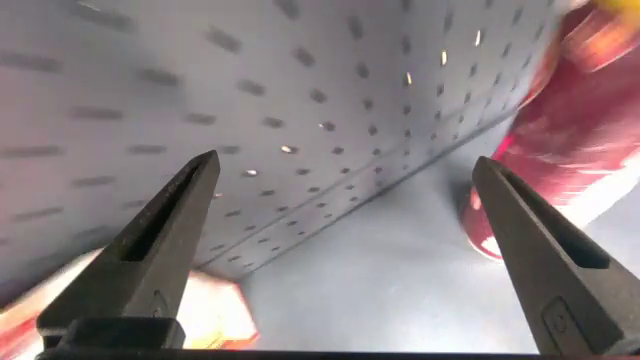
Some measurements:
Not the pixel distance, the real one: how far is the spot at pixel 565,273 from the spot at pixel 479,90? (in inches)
Somewhere around 7.4 in.
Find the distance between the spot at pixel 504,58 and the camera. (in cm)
It's about 22.2 cm away.
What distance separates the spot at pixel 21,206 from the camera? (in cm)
It's about 12.8 cm away.
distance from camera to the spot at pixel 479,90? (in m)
0.234 m from the camera.
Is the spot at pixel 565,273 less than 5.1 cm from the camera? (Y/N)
N.
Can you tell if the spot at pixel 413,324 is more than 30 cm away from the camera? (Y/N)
N.
